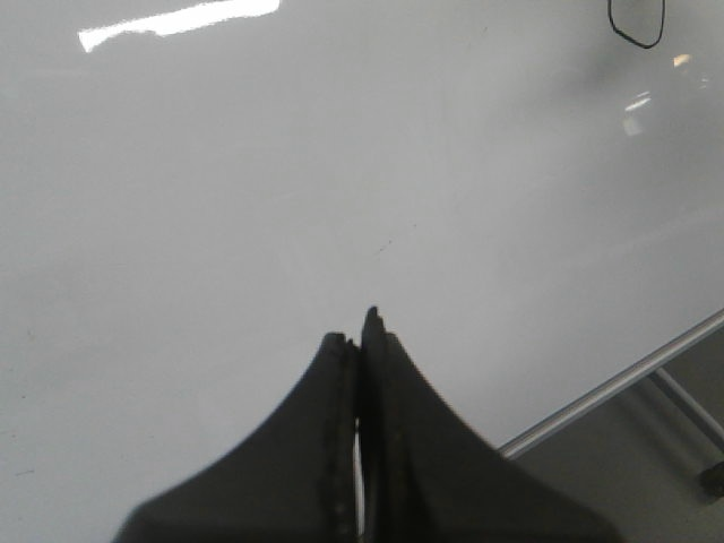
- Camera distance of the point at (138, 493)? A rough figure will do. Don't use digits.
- twelve inches
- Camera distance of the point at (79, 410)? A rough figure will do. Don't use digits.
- eleven inches
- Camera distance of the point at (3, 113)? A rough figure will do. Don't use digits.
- nine inches
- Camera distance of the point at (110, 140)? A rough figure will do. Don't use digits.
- ten inches
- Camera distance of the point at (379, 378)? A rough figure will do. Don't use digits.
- four inches
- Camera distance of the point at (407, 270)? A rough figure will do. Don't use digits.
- fourteen inches
